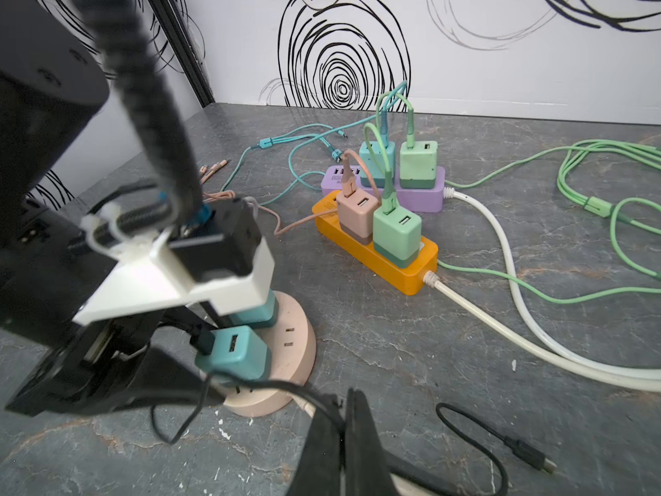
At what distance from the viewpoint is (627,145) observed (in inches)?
13.43

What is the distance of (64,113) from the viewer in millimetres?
107

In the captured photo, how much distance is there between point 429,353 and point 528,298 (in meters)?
0.107

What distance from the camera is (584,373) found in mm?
202

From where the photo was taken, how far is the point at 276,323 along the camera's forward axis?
0.259 m

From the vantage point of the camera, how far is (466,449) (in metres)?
0.196

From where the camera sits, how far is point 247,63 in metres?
0.692

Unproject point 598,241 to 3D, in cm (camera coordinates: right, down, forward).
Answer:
(27.2, -0.6, 27.3)

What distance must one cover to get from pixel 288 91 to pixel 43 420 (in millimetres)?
675

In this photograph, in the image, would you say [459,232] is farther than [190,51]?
No

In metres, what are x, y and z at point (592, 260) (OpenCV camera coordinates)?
(0.255, 0.012, 0.262)

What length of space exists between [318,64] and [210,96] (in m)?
0.388

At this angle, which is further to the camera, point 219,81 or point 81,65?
point 219,81

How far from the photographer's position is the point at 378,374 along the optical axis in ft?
0.788

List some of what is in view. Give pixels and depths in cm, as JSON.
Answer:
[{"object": "orange strip", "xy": [385, 264], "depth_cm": 27.8}, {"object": "purple strip", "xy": [425, 195], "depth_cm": 33.1}]

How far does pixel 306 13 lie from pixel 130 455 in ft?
2.237

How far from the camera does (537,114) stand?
45.0 centimetres

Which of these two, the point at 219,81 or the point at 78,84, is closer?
the point at 78,84
